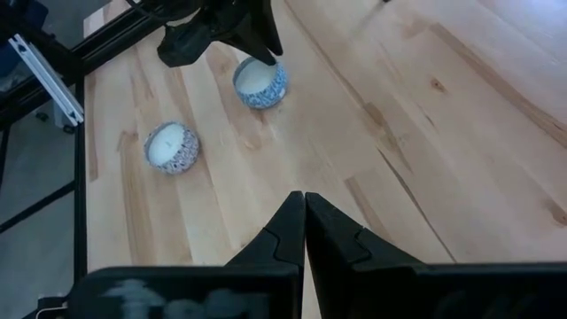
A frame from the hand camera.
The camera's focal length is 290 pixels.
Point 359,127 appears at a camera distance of 30.3 centimetres.
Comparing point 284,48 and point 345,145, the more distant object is point 284,48.
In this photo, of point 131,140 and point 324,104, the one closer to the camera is point 324,104.
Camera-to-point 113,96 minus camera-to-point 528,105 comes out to 22.4 centimetres.
